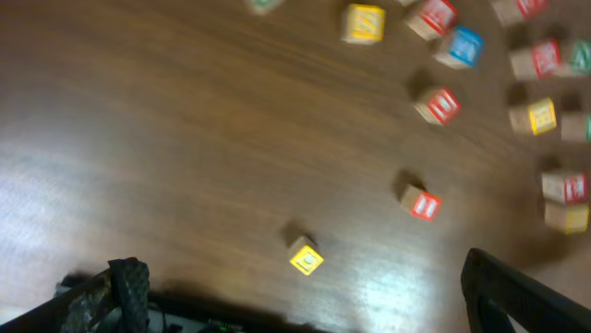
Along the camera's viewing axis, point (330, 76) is 0.344 metres out.
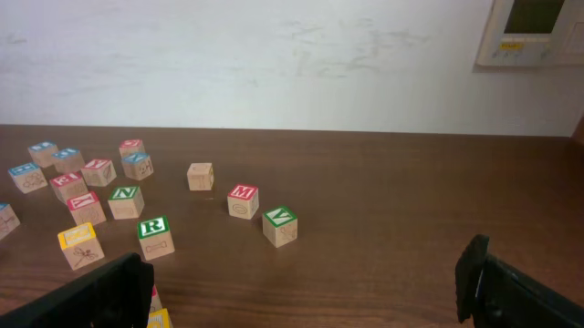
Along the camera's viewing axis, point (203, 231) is 0.357 metres out.
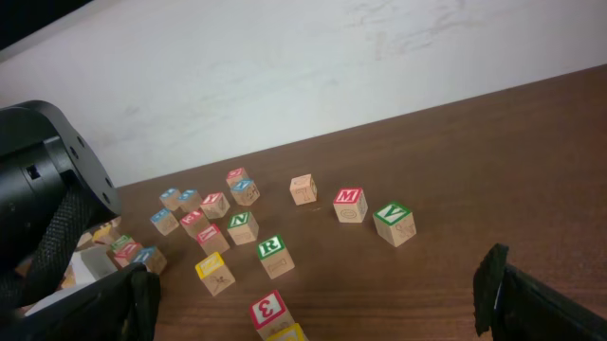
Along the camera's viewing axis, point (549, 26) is 0.479 metres out.
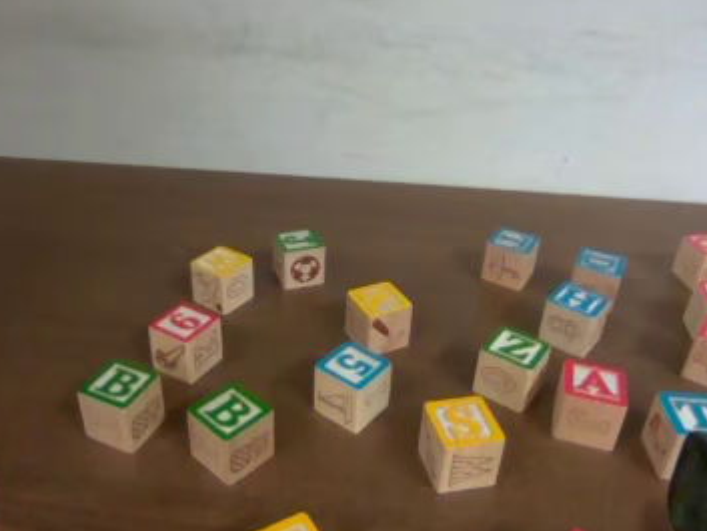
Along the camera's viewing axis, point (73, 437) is 0.325 metres out.
